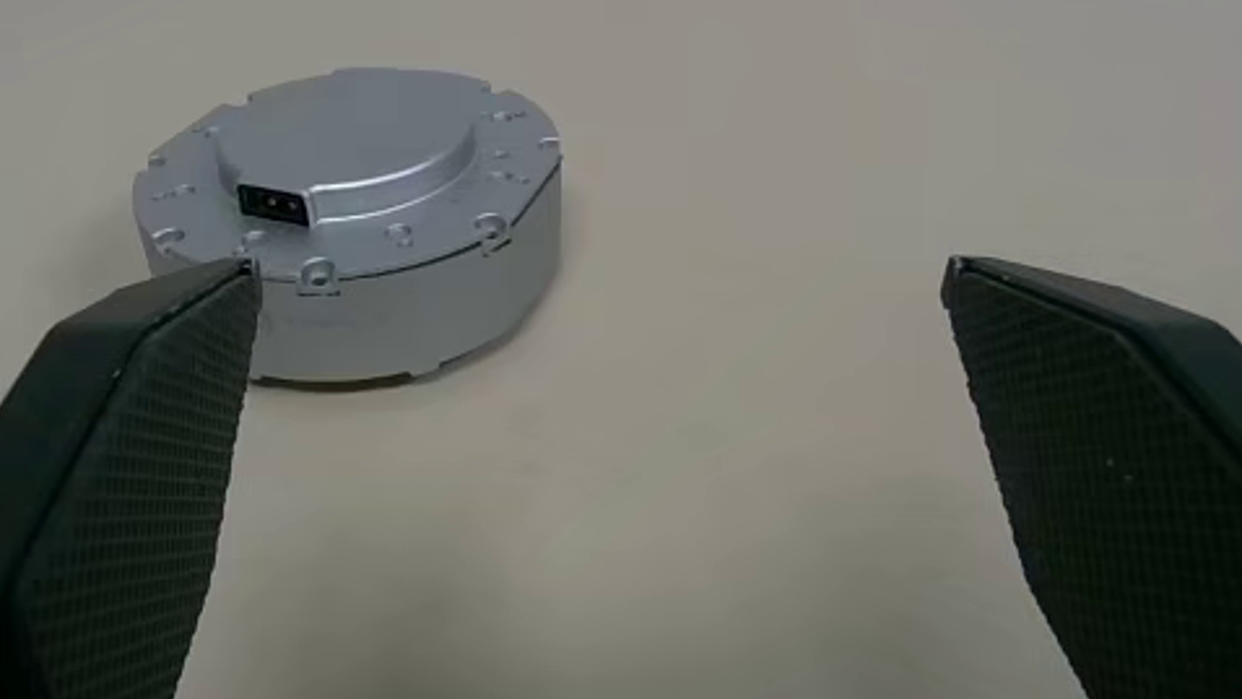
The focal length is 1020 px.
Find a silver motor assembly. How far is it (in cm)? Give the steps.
Pixel: (352, 222)
Endpoints: (139, 224), (559, 224)
Size in the image = 559 - 139 = 420 px
Actual size ≈ 8.6 cm
Depth = focal length · actual size / size in the image = 1020 · 8.6 / 420 = 20.9 cm
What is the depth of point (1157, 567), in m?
0.068
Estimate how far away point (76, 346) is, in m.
0.072
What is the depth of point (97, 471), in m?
0.063
